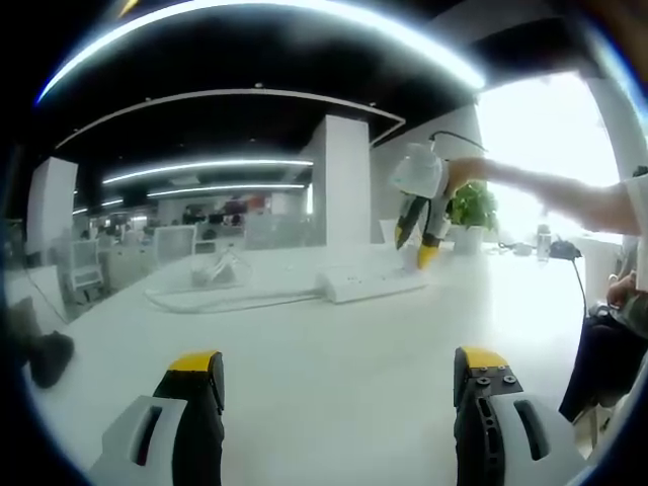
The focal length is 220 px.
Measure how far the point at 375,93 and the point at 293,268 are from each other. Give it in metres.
2.86
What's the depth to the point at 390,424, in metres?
0.10
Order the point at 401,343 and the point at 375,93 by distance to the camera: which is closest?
point at 401,343
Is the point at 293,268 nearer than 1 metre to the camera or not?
yes
